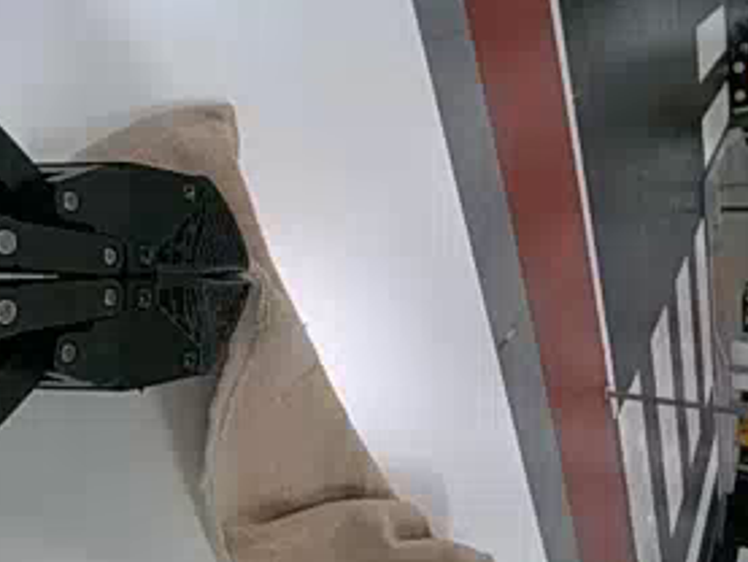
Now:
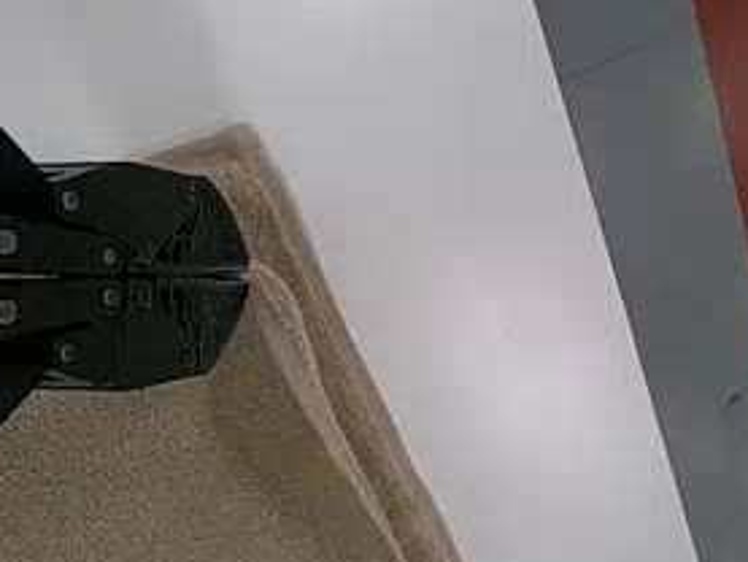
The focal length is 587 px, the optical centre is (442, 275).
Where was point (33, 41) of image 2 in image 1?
out of view
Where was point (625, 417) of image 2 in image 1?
[452, 241]
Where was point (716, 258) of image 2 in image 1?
[487, 230]
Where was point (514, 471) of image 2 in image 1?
[392, 257]
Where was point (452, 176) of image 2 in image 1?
[361, 62]
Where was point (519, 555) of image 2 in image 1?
[395, 314]
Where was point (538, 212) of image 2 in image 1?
[405, 97]
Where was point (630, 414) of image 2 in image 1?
[454, 241]
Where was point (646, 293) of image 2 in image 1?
hidden
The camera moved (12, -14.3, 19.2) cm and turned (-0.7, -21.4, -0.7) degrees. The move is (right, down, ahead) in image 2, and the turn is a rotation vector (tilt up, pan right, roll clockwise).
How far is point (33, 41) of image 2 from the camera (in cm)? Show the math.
Same point in image 1: out of view, so can't triangulate
Depth ≈ 21.3 cm
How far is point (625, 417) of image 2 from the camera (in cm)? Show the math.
Same point in image 1: (452, 241)
Lens distortion: small
With the camera's turn undone = (452, 241) rotated by (0.7, 21.4, 0.7) degrees = (684, 232)
Parallax in y = 232 - 417 = -185 px
Pixels from centre = 232 - 275 = -43 px
Depth = (focal length * move down - pixels from centre * move ahead) / parallax = (587 * (-14.3) - (-43) * 19.2) / (-185) = (-8394.1 - (-825.6)) / (-185) = -7568.5 / (-185) = 40.9 cm
